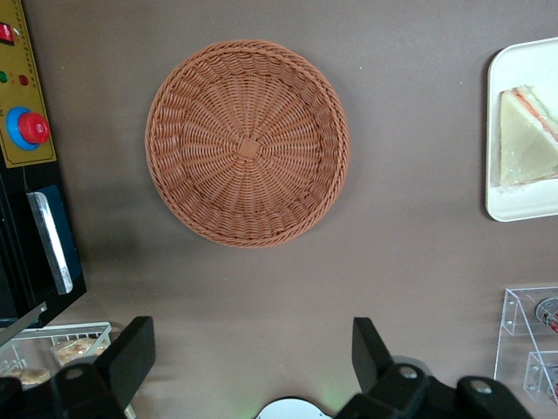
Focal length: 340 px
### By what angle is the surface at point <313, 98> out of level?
61°

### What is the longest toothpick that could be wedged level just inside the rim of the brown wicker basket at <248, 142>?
11 inches

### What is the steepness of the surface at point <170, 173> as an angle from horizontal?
51°

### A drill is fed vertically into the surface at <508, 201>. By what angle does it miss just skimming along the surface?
88°

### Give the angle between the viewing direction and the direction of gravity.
17°

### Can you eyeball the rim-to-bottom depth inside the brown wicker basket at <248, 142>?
2 inches

